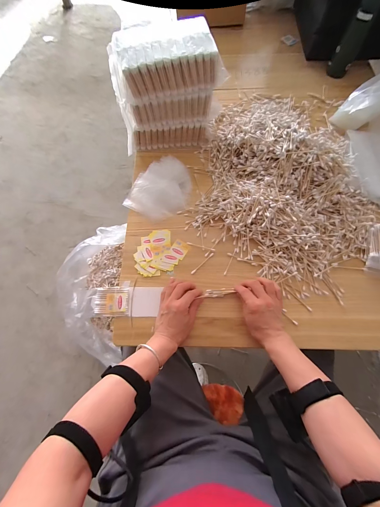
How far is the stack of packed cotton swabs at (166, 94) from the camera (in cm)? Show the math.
Edge pixels: (158, 21), (180, 147)
Actual size ≈ 30.1 cm
Apparent size = √((180 − 158)² + (147 − 21)²) = 128 px
Focal length ≈ 220 px
Distance = focal length × actual size ÷ apparent size = 220 × 30.1 ÷ 128 = 51.7 cm
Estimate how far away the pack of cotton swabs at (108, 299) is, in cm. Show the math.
Edge pixels: (90, 301), (129, 301)
Actual size ≈ 8.2 cm
Apparent size = 129 − 90 = 39 px
Distance = focal length × actual size ÷ apparent size = 220 × 8.2 ÷ 39 = 46.3 cm
